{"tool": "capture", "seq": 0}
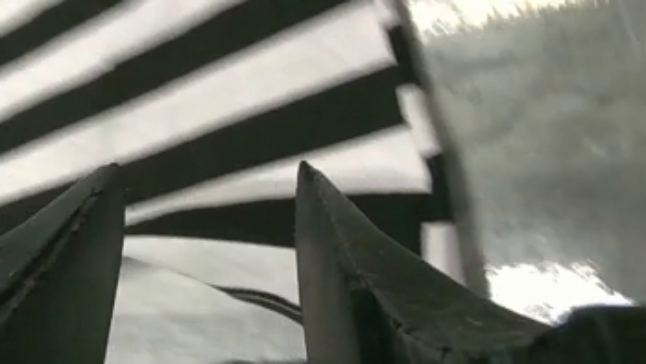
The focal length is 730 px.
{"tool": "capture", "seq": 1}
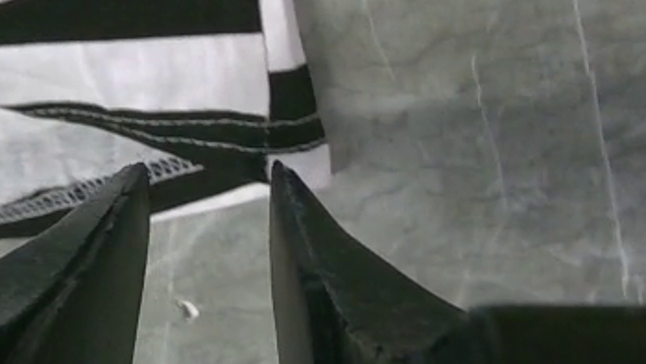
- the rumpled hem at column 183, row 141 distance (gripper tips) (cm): 4.0
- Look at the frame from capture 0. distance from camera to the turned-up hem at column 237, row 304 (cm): 25.2
